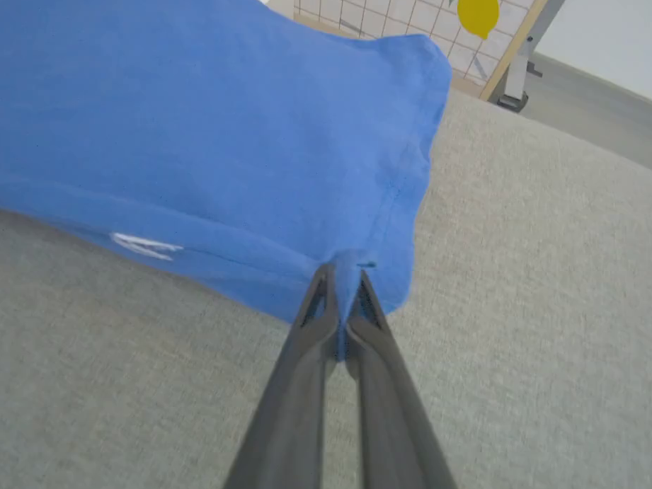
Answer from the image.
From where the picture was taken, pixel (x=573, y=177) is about 10.1 inches away.
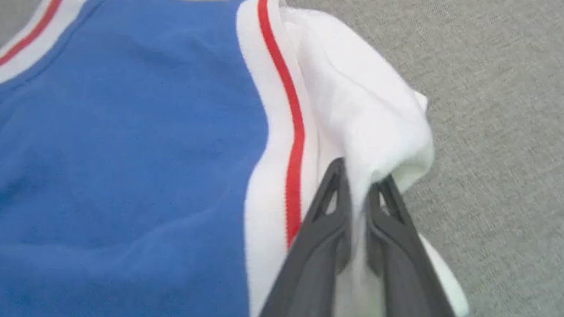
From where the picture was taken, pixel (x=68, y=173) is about 6.5 inches away.
